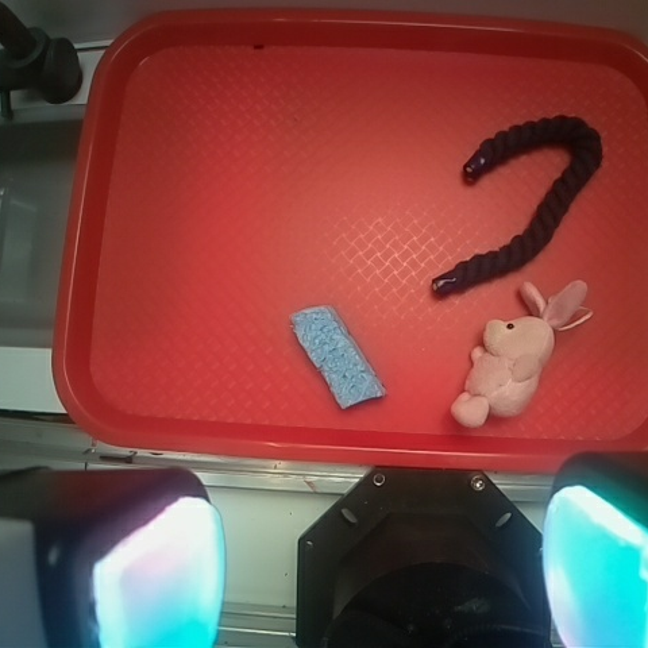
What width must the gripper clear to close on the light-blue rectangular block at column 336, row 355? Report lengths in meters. About 0.027 meters across.
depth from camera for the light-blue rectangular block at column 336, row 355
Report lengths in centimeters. I'd say 26.8 centimeters.
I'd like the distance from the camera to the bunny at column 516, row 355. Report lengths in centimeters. 25.8 centimeters or so.
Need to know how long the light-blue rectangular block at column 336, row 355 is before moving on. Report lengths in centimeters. close to 6.6 centimeters
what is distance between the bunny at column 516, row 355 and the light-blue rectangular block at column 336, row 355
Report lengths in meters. Approximately 0.105 meters.
